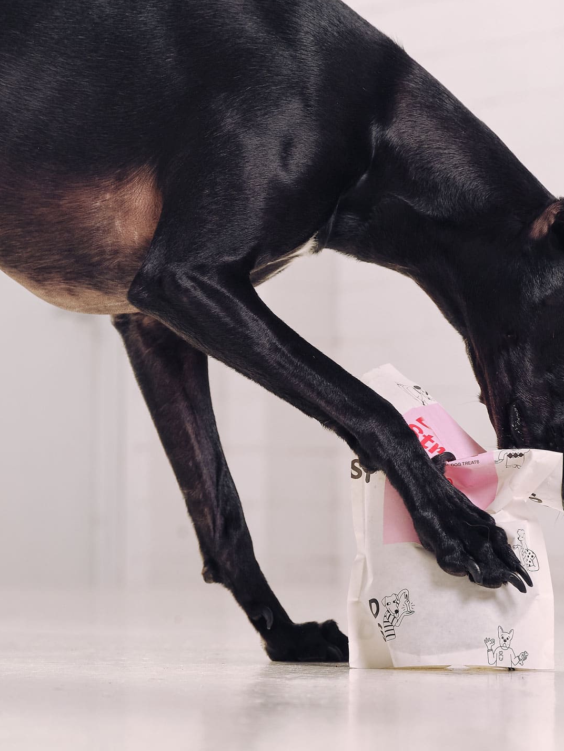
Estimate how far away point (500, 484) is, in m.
2.469
